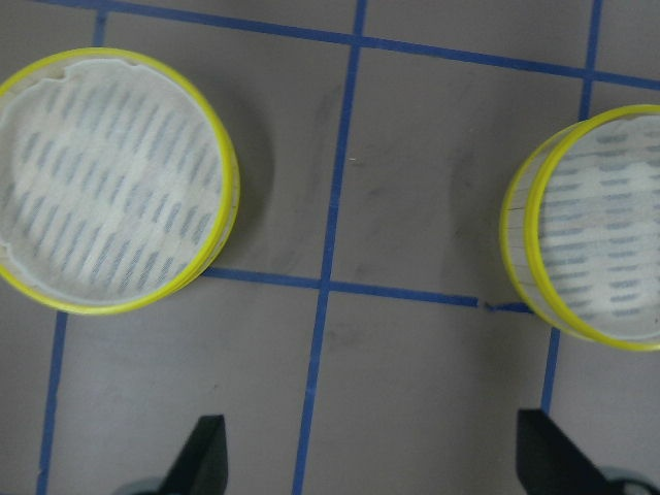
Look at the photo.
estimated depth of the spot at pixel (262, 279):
45.8 centimetres.
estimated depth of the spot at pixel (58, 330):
44.7 centimetres.
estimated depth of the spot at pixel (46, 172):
41.3 centimetres.
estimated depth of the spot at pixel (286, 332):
46.1 centimetres.
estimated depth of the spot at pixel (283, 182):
45.7 centimetres.
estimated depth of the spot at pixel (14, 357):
44.5 centimetres.
